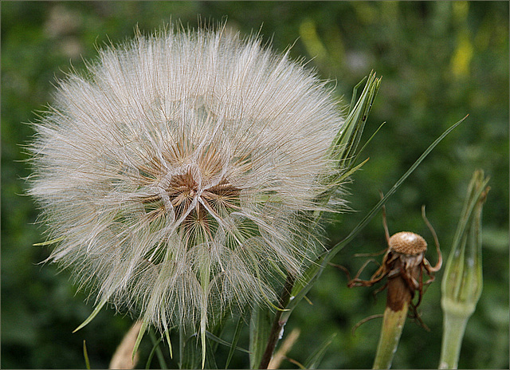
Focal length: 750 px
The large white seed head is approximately 0.092 metres in width.
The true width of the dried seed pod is 0.020 metres.
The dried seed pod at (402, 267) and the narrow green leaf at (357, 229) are 0.028 metres apart.
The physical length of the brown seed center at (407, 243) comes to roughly 0.011 metres.
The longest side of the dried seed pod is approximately 0.031 metres.
